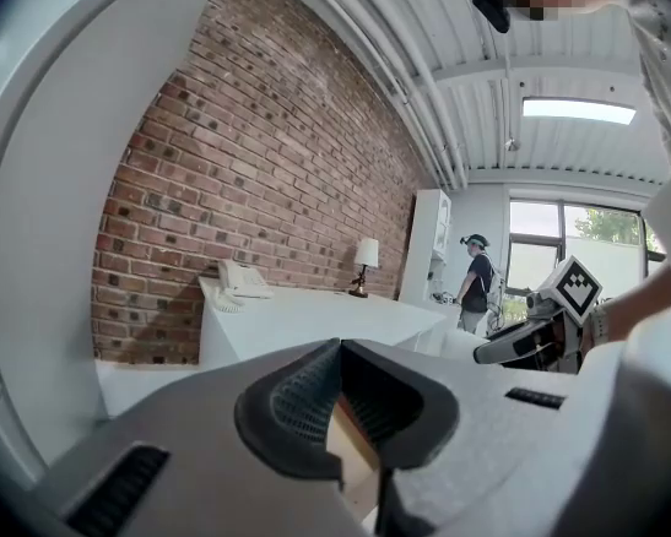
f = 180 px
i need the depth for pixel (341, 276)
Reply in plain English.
1.22 metres from the camera.
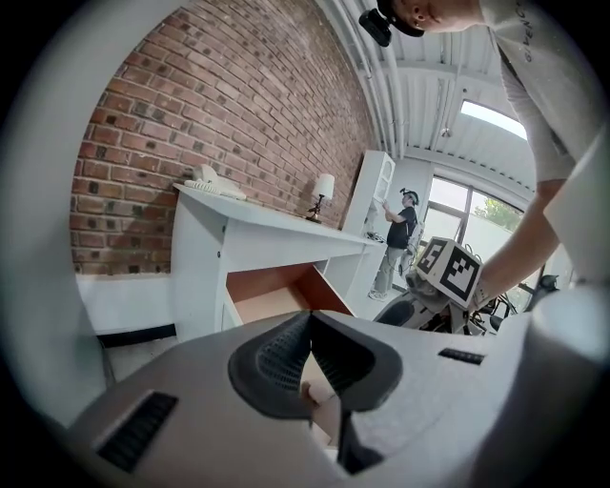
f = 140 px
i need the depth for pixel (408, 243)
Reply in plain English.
1.53 metres from the camera.
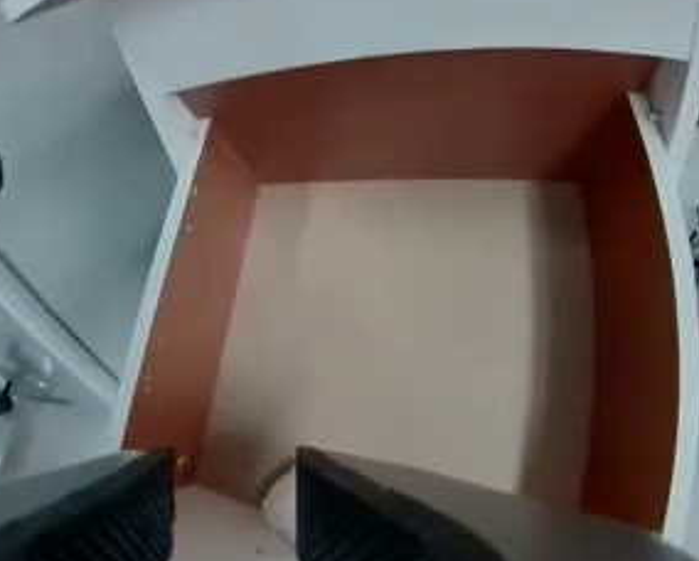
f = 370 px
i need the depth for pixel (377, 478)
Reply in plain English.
0.08 metres from the camera.
